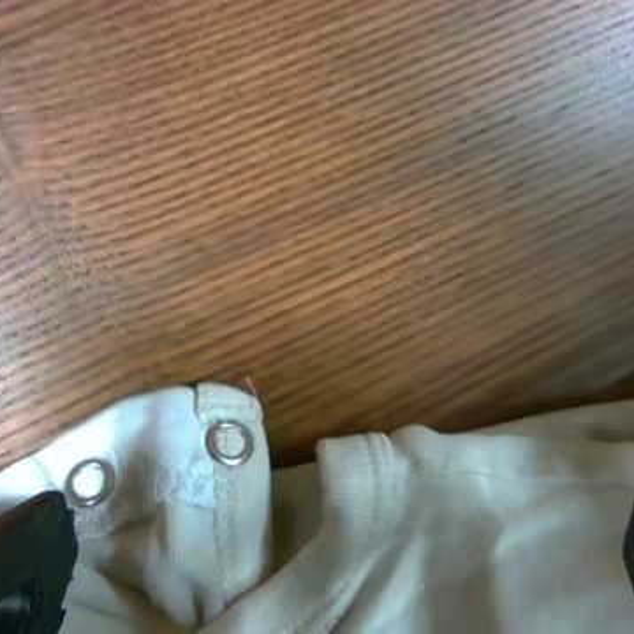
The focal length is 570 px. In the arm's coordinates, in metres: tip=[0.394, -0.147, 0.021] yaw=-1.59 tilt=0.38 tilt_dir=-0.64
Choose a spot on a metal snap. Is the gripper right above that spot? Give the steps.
Metal snap: pixel (226, 434)
Going straight down, the gripper lands at: (321, 458)
Error right in the picture ≈ -0.019 m
Error up in the picture ≈ 0.006 m
Picture right, in the arm's axes = (cos(yaw), sin(yaw)) = (cos(-1.59), sin(-1.59)) = (-0.019, -1.000)
Picture up, in the arm's axes = (-sin(yaw), cos(yaw)) = (1.000, -0.019)
Move = error right · picture right + error up · picture up = -0.019 · (-0.019, -1.000) + 0.006 · (1.000, -0.019) = (0.006, 0.019) m
Target = tip + move = (0.394, -0.147) + (0.006, 0.019) = (0.400, -0.128) m
Distance to move = √(0.006² + 0.019²) = 0.01992 m
Lined up (within 0.02 m)? 0.01992 < 0.02, so yes
